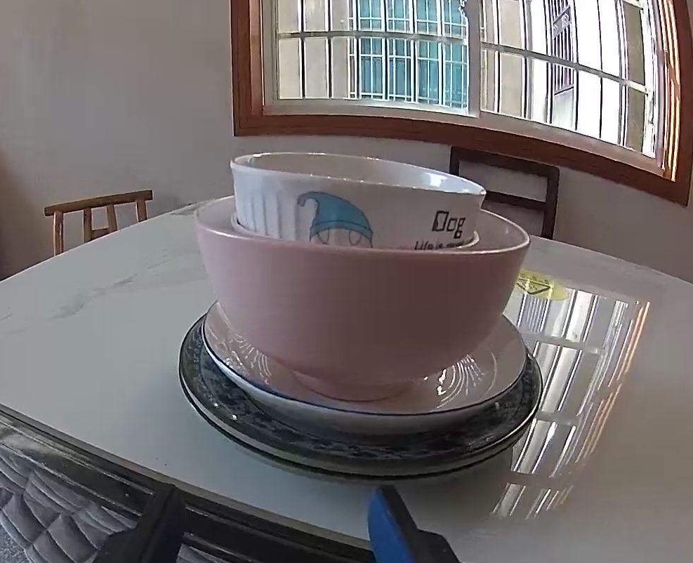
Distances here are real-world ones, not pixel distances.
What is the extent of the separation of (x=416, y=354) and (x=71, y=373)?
219 mm

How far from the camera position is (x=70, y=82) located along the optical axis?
4.589 ft

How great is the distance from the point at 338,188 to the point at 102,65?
5.723 ft

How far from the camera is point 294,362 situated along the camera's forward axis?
163mm

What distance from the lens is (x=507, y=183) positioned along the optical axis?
1253 millimetres

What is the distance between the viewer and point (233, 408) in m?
0.168

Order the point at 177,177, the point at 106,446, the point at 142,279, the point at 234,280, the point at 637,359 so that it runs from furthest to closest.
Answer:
the point at 177,177 > the point at 142,279 > the point at 637,359 > the point at 106,446 > the point at 234,280

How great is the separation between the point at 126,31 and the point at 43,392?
1.639 meters

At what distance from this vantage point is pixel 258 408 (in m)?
0.168

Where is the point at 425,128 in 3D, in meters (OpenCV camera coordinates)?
(0.250, -0.475, 1.261)

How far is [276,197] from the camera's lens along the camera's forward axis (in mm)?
154

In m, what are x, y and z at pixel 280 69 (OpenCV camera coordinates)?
(-0.211, -0.818, 1.488)

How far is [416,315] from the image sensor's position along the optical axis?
143mm

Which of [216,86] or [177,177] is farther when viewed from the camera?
[177,177]

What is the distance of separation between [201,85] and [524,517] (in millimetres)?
1533

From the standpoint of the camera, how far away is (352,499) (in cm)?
16.2

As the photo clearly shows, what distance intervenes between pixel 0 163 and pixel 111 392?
215.6 cm

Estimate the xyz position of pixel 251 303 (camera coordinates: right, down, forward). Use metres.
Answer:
(-0.034, 0.008, 0.154)

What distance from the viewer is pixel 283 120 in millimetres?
1336

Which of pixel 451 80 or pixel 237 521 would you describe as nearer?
pixel 237 521

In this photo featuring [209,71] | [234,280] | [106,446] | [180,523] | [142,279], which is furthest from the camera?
[209,71]

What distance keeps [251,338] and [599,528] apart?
17.7 centimetres

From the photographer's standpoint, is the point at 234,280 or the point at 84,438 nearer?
the point at 234,280
